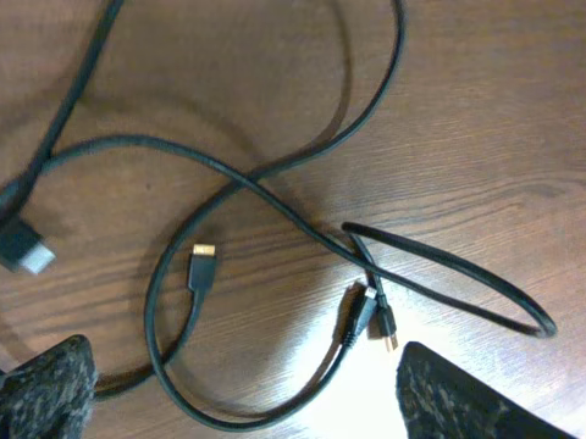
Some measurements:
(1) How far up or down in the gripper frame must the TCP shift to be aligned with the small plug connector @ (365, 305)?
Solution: down: 0.102 m
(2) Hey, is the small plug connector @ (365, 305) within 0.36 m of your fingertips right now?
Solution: yes
